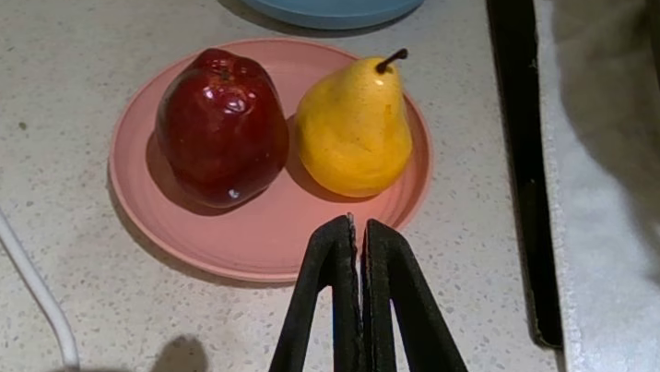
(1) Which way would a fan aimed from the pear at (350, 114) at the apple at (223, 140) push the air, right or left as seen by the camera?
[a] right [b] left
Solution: b
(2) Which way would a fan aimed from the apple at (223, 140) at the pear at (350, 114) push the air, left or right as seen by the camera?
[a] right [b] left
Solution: a
